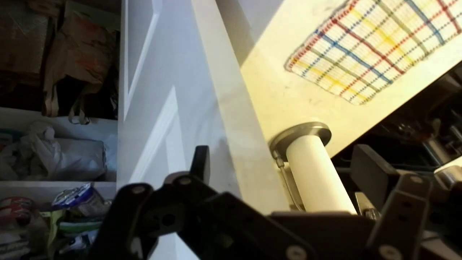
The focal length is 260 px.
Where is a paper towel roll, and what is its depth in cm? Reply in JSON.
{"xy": [319, 185], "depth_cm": 62.3}
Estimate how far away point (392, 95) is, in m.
0.67
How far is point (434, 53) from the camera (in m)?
0.58
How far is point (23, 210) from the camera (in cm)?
81.5
